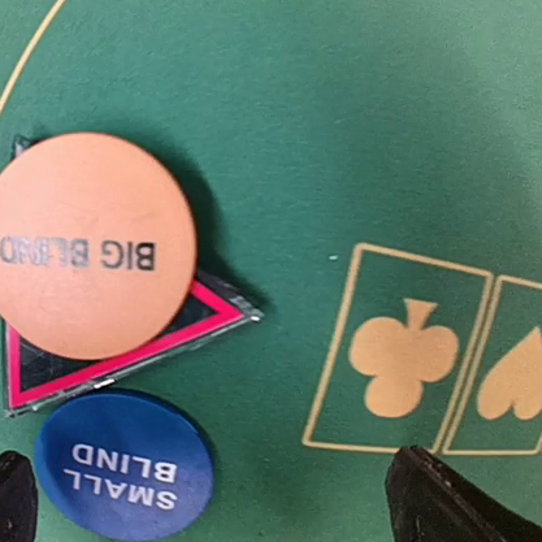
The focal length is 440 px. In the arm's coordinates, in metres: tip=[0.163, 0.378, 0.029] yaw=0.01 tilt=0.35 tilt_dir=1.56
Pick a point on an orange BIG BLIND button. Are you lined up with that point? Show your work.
Orange BIG BLIND button: pixel (87, 246)
Spot straight below the gripper: (212, 457)
Gap right in the image ≈ -0.024 m
Gap up in the image ≈ 0.055 m
Image right, in the arm's axes = (cos(yaw), sin(yaw)) = (cos(0.01), sin(0.01)) = (1.000, 0.010)
Image up, in the arm's axes = (-sin(yaw), cos(yaw)) = (-0.010, 1.000)
Move = gap right * image right + gap up * image up = -0.024 * (1.000, 0.010) + 0.055 * (-0.010, 1.000) = (-0.025, 0.055) m
Target = tip + move = (0.163, 0.378) + (-0.025, 0.055) = (0.138, 0.433) m
Length of the move = sqrt((-0.025)^2 + 0.055^2) = 0.060 m
Lined up (within 0.02 m)? 0.060 >= 0.02, so no
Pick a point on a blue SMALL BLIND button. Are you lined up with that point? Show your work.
Blue SMALL BLIND button: pixel (125, 463)
Spot straight below the gripper: (212, 457)
Gap right in the image ≈ -0.022 m
Gap up in the image ≈ -0.002 m
Image right, in the arm's axes = (cos(yaw), sin(yaw)) = (cos(0.01), sin(0.01)) = (1.000, 0.010)
Image up, in the arm's axes = (-sin(yaw), cos(yaw)) = (-0.010, 1.000)
Move = gap right * image right + gap up * image up = -0.022 * (1.000, 0.010) + (-0.002) * (-0.010, 1.000) = (-0.022, -0.002) m
Target = tip + move = (0.163, 0.378) + (-0.022, -0.002) = (0.141, 0.376) m
Length of the move = sqrt((-0.022)^2 + (-0.002)^2) = 0.022 m
Lined up (within 0.02 m)? 0.022 >= 0.02, so no
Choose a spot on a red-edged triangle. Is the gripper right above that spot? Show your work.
Red-edged triangle: pixel (198, 317)
Spot straight below the gripper: (212, 457)
Gap right in the image ≈ -0.003 m
Gap up in the image ≈ 0.039 m
Image right, in the arm's axes = (cos(yaw), sin(yaw)) = (cos(0.01), sin(0.01)) = (1.000, 0.010)
Image up, in the arm's axes = (-sin(yaw), cos(yaw)) = (-0.010, 1.000)
Move = gap right * image right + gap up * image up = -0.003 * (1.000, 0.010) + 0.039 * (-0.010, 1.000) = (-0.003, 0.039) m
Target = tip + move = (0.163, 0.378) + (-0.003, 0.039) = (0.160, 0.417) m
Length of the move = sqrt((-0.003)^2 + 0.039^2) = 0.039 m
Lined up (within 0.02 m)? 0.039 >= 0.02, so no
